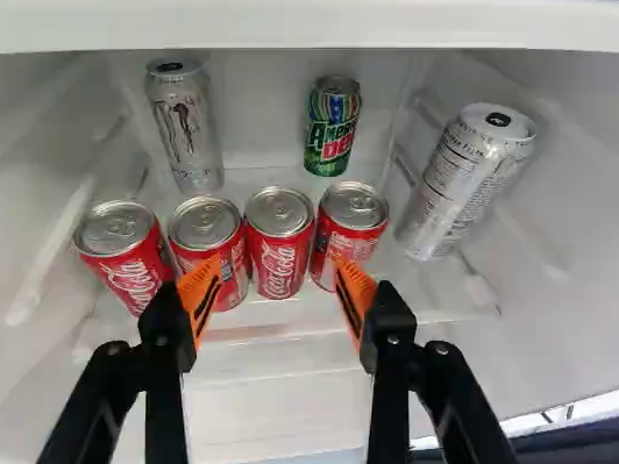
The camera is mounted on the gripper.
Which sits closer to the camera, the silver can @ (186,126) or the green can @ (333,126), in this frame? silver can
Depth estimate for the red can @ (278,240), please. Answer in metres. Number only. 0.208
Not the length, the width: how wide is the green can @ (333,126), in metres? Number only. 0.064
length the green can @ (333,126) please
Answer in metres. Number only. 0.127
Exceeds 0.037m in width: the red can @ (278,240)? yes
